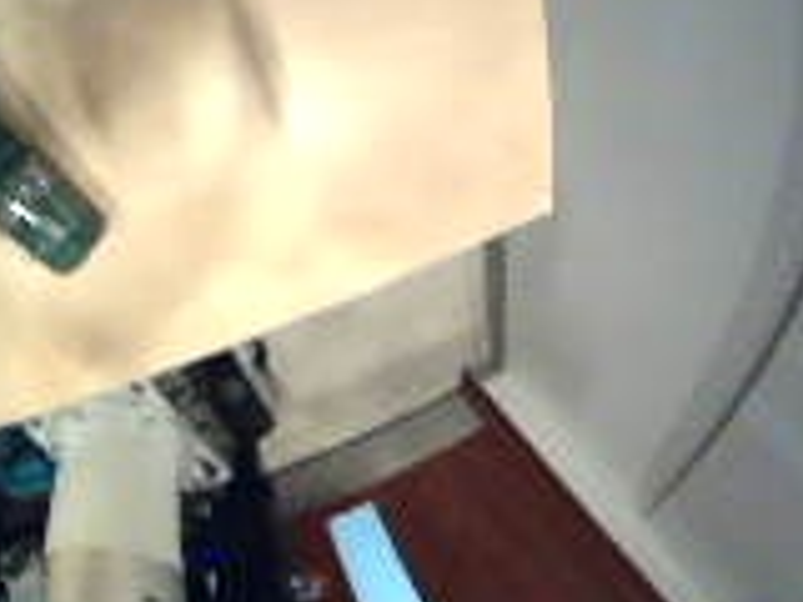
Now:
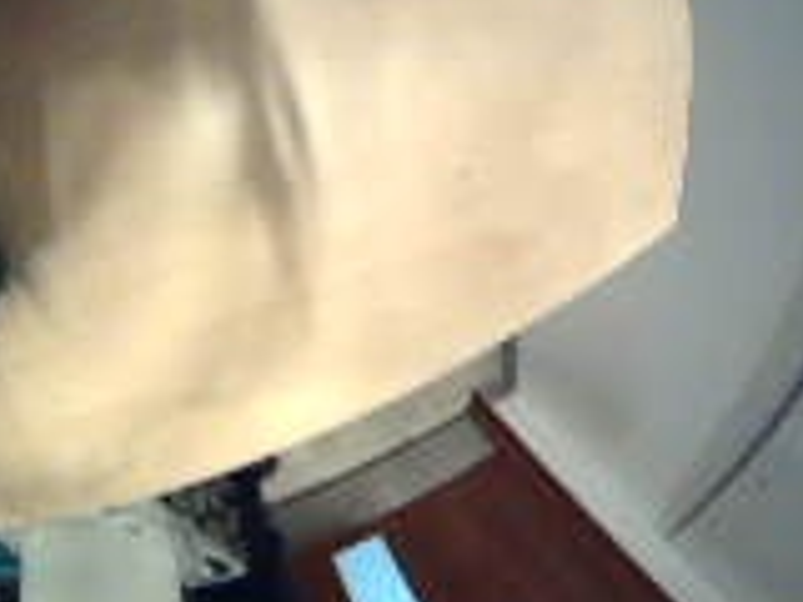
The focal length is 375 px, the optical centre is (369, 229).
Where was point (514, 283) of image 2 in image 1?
[393, 241]
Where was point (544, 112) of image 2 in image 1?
[399, 135]
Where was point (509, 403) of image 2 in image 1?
[495, 381]
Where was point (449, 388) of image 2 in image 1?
[438, 361]
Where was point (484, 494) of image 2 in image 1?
[471, 467]
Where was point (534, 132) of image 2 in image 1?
[392, 147]
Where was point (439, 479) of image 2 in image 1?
[429, 450]
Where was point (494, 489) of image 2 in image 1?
[481, 462]
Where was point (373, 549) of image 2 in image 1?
[366, 517]
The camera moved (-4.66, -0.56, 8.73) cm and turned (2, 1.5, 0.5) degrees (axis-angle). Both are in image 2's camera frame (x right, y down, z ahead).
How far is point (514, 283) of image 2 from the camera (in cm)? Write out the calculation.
In image 1: (393, 241)
Lens distortion: small
Corrected for the turn = (393, 241) rotated by (-2, -1.5, -0.5) degrees = (383, 254)
Shift in x = 383 - 514 = -131 px
Pixels from centre = 383 - 369 = 14 px
Depth = (focal length * move right - pixels from centre * move ahead) / shift = (375 * (-4.66) - 14 * 8.73) / (-131) = (-1747.5 - 122.22) / (-131) = -1869.72 / (-131) = 14.3 cm
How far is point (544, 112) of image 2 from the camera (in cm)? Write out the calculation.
In image 1: (399, 135)
Lens distortion: too large to triangulate
Depth by eye ~ 11.3 cm
